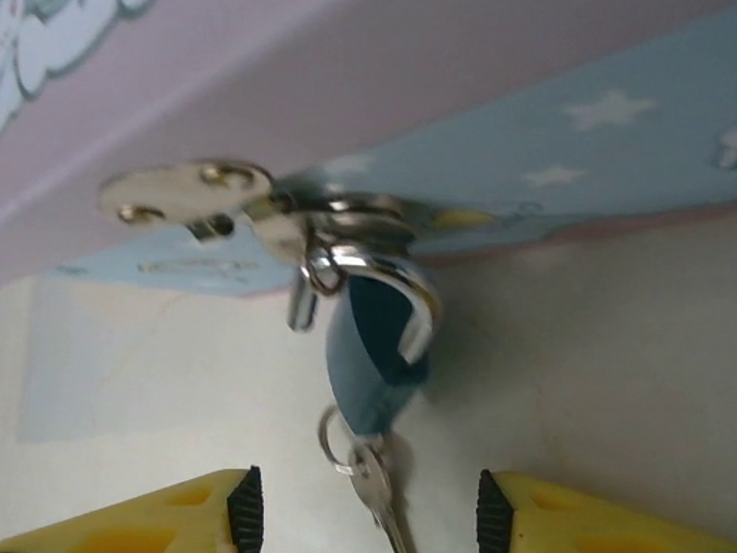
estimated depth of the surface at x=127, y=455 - 19.1 cm
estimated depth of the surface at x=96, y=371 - 21.5 cm
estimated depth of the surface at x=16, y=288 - 29.3 cm
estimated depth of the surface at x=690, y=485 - 7.9 cm
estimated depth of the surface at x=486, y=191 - 7.0 cm
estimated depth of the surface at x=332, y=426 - 12.7 cm
